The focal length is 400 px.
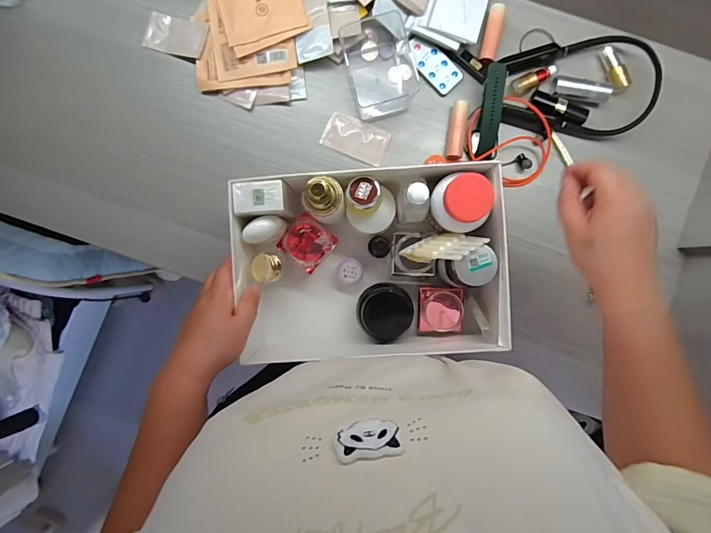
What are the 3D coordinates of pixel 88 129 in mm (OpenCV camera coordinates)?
(-369, -189, 551)

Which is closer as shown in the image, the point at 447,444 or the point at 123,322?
the point at 447,444

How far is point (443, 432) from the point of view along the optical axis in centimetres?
24.9

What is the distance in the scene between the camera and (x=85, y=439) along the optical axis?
1.413 meters

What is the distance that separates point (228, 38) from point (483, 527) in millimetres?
579

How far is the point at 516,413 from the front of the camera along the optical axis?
0.253 meters

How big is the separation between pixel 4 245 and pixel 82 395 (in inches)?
33.61

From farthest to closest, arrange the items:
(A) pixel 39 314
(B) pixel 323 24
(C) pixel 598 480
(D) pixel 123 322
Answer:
(D) pixel 123 322 → (A) pixel 39 314 → (B) pixel 323 24 → (C) pixel 598 480

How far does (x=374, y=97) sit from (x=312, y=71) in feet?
0.302

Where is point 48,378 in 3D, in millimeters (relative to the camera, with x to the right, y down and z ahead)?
(-741, 271, 961)

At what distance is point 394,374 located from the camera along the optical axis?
0.367m

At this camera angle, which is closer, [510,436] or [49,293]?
[510,436]

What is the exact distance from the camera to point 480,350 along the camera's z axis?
1.423ft

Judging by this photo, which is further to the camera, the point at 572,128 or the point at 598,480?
the point at 572,128

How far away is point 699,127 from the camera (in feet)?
1.744

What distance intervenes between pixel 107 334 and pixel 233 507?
1308 mm

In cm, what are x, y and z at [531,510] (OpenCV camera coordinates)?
(8.8, 12.2, 20.0)

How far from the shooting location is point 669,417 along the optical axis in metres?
0.325

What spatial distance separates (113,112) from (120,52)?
0.272 feet

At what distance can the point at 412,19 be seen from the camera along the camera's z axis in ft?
1.710

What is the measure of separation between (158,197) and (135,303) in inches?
35.21

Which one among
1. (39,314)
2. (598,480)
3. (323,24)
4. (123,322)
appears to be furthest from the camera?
(123,322)

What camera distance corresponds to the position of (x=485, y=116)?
1.647 feet
